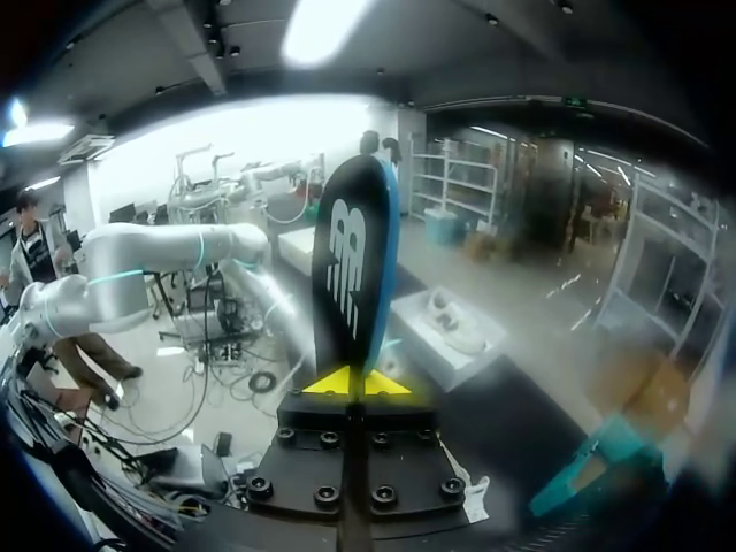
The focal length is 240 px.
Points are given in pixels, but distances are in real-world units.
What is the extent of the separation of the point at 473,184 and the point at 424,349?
3.578 meters

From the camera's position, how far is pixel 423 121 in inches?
176.25

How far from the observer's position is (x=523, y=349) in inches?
68.64

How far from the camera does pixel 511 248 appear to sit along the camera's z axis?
327.9cm

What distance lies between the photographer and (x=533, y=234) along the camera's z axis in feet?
13.745

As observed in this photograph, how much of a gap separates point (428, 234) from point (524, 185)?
1.877m

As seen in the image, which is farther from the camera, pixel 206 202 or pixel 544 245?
pixel 544 245

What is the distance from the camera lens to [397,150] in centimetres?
451.4

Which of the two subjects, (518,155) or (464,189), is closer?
(518,155)

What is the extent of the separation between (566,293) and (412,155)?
405.6cm

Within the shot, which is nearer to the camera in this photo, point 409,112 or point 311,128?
point 311,128

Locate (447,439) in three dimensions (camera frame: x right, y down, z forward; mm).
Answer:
(222, 411, 485)

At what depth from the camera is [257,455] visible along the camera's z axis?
91.5 cm

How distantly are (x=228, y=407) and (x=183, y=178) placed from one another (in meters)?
1.678

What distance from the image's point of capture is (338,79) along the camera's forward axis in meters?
3.480

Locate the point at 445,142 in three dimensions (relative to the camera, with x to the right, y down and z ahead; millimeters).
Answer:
(1498, -2375, 3595)

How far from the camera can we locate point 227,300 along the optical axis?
2.074 metres

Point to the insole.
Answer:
(353, 269)
